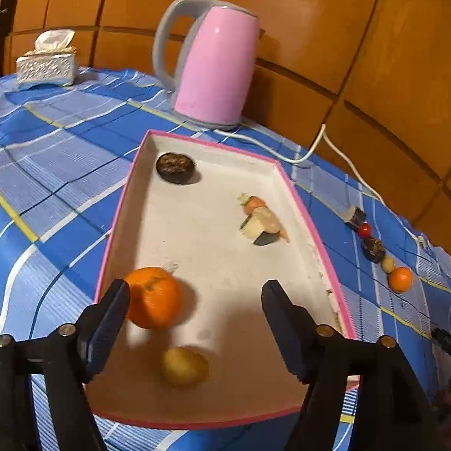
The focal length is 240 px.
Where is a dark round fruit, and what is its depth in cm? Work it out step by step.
Position in the image: (175, 168)
Edge pixels: (155, 165), (195, 171)
Span in pixels = sqrt((195 - 155)**2 + (171 - 165)**2) = 40 px
True span ~ 4.4 cm
Distance = focal length * true span / span in pixels = 240 * 4.4 / 40 = 26.4 cm
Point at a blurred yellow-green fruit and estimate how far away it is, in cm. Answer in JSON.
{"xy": [184, 366], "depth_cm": 10.6}
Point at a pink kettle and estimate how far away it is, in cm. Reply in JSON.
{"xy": [212, 66], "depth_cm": 32.5}
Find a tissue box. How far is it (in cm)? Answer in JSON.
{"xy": [47, 63], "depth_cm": 39.5}
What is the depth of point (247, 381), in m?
0.126
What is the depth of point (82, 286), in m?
0.147
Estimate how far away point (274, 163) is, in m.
0.306
